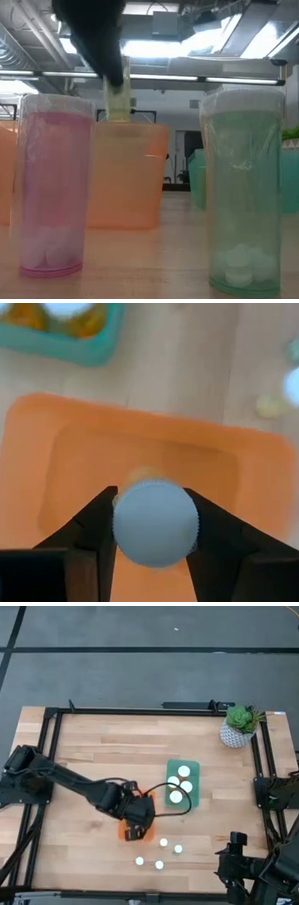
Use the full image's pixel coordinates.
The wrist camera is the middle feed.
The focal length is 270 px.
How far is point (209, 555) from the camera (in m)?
0.073
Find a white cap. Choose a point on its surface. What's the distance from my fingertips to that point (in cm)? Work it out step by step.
Where the fingertips would meet: pixel (151, 502), depth ≈ 11.0 cm
White cap: pixel (155, 523), depth ≈ 7.7 cm
Forward = object depth − fingertip depth = 7.7 − 11.0 = -3.3 cm
Right of the fingertips ≈ -0.2 cm
Down from the fingertips ≈ 0.0 cm
Straight-line distance = √(forward² + right² + down²) = √((-3.3)² + (-0.2)² + 0.0²) = 3.3 cm
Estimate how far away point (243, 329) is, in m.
0.231
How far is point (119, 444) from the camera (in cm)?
23.7
